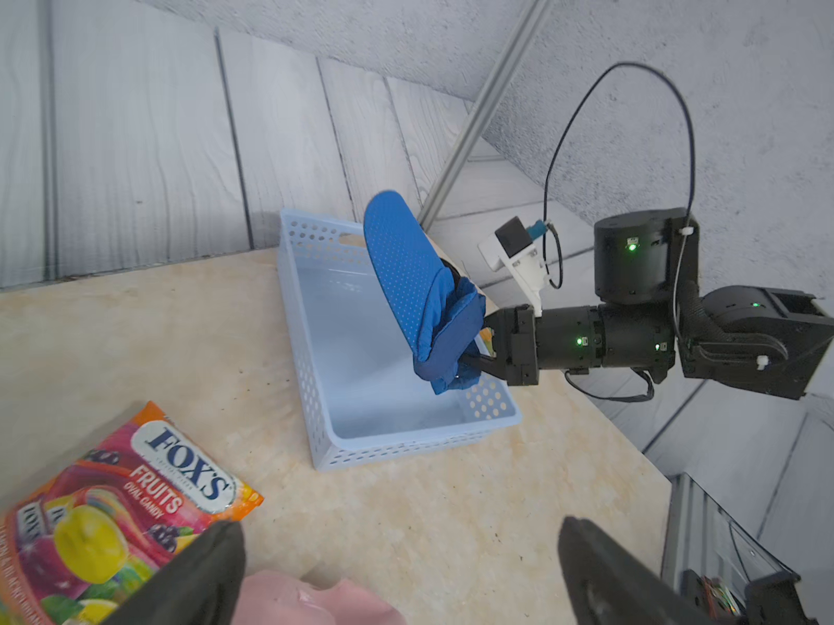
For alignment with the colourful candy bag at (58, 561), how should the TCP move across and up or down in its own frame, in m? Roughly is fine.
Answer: 0.21 to the left / 0.14 down
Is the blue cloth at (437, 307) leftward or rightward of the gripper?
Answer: right
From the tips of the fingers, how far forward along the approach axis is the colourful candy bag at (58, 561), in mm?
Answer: 75
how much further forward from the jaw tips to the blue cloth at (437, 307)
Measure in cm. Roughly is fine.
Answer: 19
